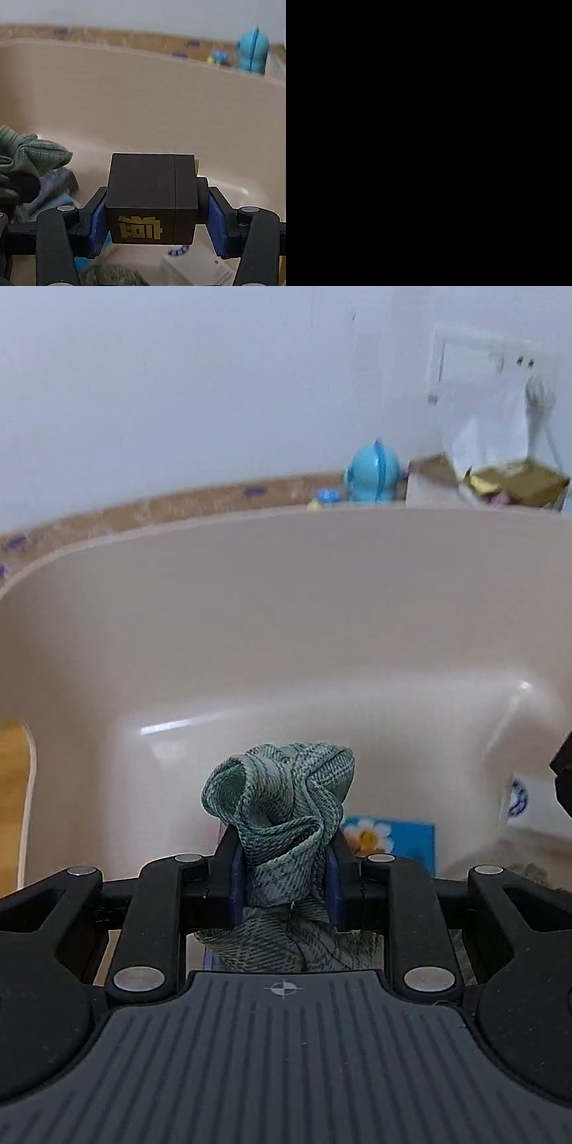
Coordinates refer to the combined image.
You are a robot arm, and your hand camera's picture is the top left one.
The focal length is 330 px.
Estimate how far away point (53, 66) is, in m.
0.306
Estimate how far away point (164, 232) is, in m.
0.124
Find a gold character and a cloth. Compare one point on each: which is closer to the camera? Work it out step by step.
Gold character: at (142, 229), depth ≈ 12.3 cm
Cloth: at (25, 151), depth ≈ 20.9 cm
Depths: 12.3 < 20.9
Closer: gold character
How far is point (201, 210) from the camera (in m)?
0.125
